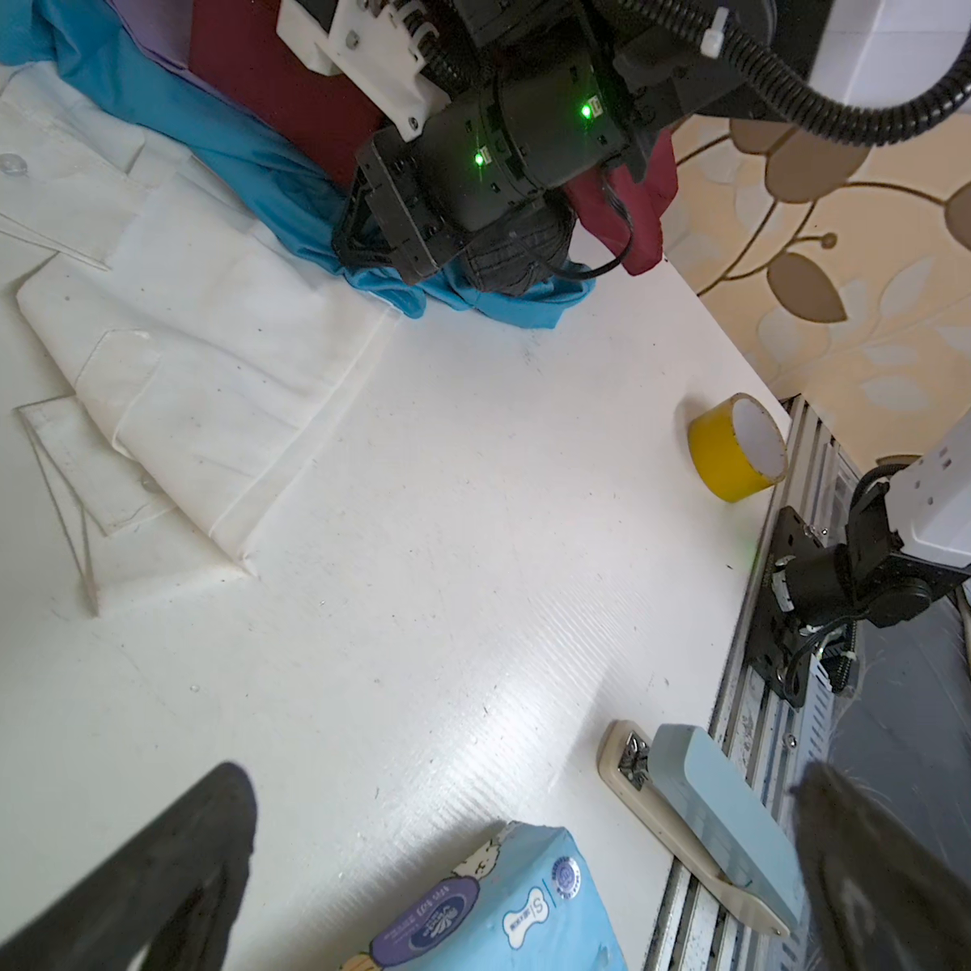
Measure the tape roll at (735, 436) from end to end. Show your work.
True size: about 8.4 cm
Endpoints: (716, 406), (758, 491)
Apparent size = sqrt((758 - 716)^2 + (491 - 406)^2) = 95 px
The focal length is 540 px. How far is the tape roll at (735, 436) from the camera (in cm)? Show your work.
Depth = focal length * true size / apparent size = 540 * 8.4 / 95 = 47.7 cm
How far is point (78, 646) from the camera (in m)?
0.222
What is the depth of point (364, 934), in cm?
24.1
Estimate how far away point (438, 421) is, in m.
0.366
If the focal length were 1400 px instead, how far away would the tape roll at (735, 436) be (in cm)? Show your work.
Depth = focal length * true size / apparent size = 1400 * 8.4 / 95 = 123.8 cm
